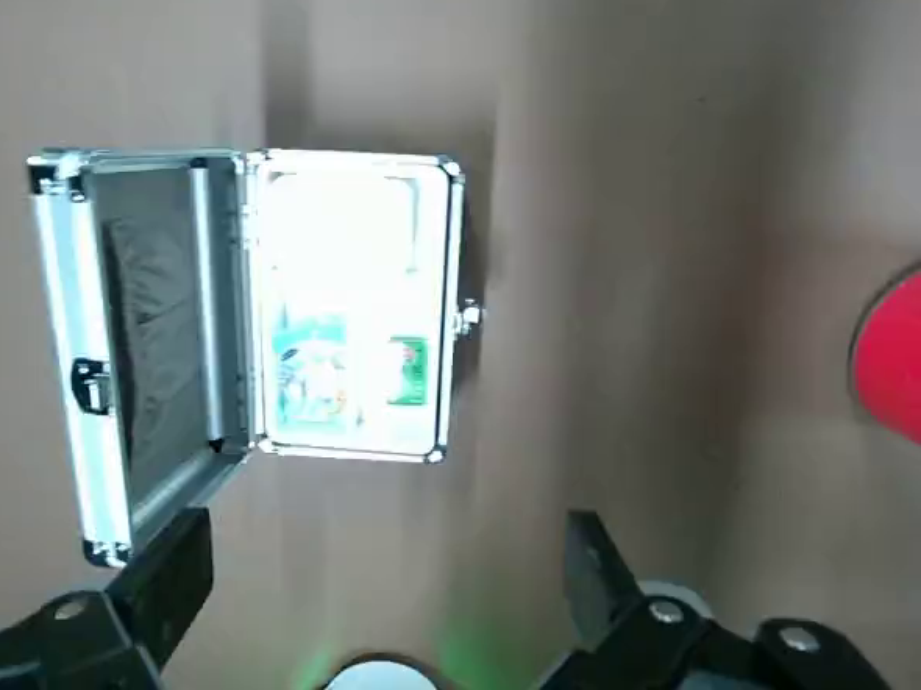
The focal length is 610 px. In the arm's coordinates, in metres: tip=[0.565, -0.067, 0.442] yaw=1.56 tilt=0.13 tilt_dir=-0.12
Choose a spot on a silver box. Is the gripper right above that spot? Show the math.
Silver box: at (281, 333)
Spot straight below the gripper: (426, 280)
Error right in the picture ≈ -0.122 m
Error up in the picture ≈ -0.047 m
Picture right, in the arm's axes = (cos(yaw), sin(yaw)) = (cos(1.56), sin(1.56)) = (0.011, 1.000)
Picture up, in the arm's axes = (-sin(yaw), cos(yaw)) = (-1.000, 0.011)
Move = error right · picture right + error up · picture up = -0.122 · (0.011, 1.000) + (-0.047) · (-1.000, 0.011) = (0.046, -0.123) m
Goal = tip + move = (0.565, -0.067) + (0.046, -0.123) = (0.611, -0.190) m
Length of the move = √(0.046² + (-0.123)²) = 0.131 m
Lined up (within 0.02 m)? 0.131 ≥ 0.02, so no
